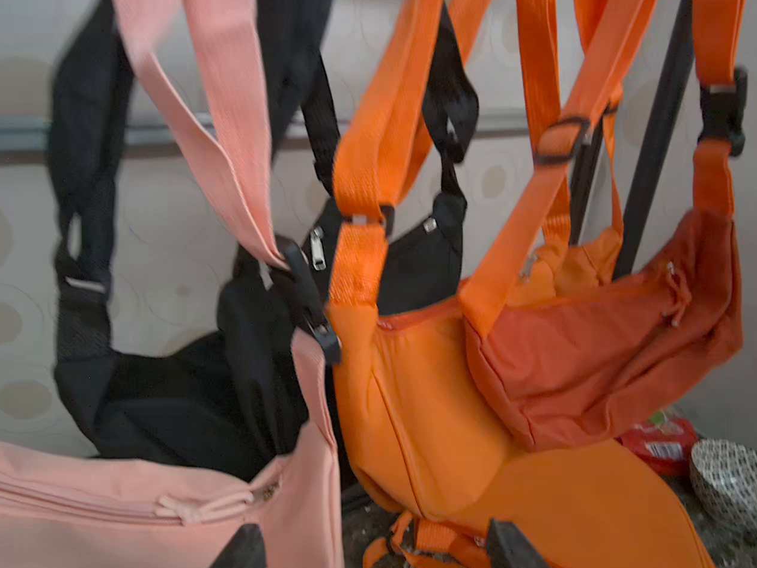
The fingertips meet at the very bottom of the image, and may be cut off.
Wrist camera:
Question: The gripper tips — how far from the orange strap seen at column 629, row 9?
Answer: 0.343 metres from the fingertips.

